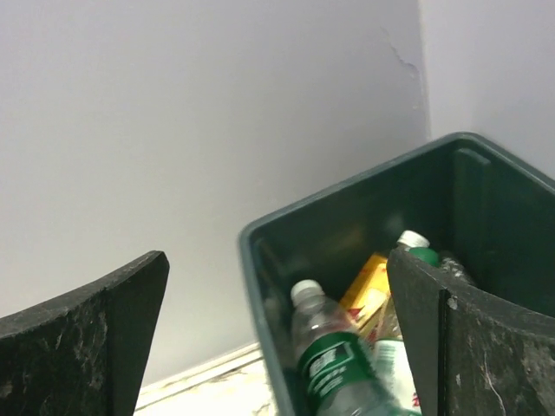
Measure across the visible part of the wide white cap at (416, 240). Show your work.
Actual span: about 3.2 cm
Edges: (401, 236), (429, 244)
Span in the image = sqrt((429 - 401)^2 + (244 - 236)^2) = 29 px
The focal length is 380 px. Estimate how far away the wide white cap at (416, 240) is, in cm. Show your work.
Depth = focal length * actual span / span in the image = 380 * 3.2 / 29 = 41.9 cm
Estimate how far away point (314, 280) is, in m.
0.43
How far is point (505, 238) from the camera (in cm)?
38.5
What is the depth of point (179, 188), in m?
0.45
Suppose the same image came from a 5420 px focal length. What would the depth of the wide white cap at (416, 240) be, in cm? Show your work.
Depth = focal length * actual span / span in the image = 5420 * 3.2 / 29 = 598.1 cm
